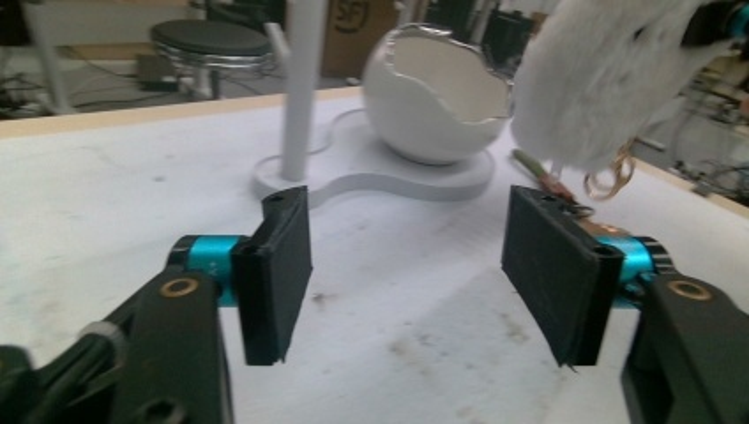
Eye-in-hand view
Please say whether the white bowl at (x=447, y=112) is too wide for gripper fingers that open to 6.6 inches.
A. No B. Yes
A. No
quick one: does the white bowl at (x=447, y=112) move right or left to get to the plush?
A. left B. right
B. right
